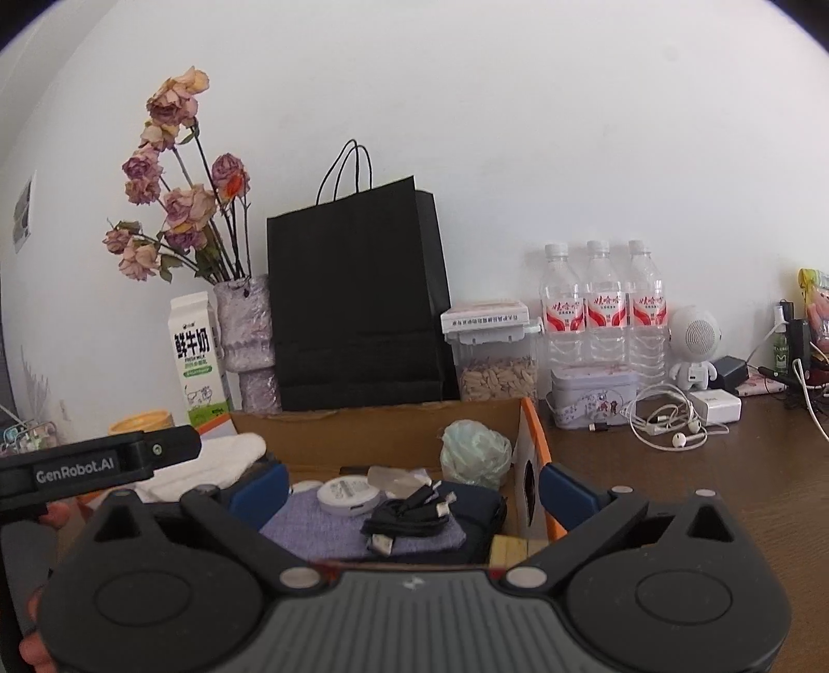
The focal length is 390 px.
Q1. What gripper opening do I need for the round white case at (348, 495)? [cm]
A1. 4 centimeters

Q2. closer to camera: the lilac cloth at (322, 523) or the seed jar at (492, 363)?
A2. The lilac cloth

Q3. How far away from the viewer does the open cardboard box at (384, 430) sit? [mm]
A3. 374 millimeters

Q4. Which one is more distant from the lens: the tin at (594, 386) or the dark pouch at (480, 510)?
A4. The tin

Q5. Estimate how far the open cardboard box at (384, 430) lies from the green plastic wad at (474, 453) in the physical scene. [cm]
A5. 11 centimeters

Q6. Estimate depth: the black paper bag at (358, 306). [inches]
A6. 20 inches

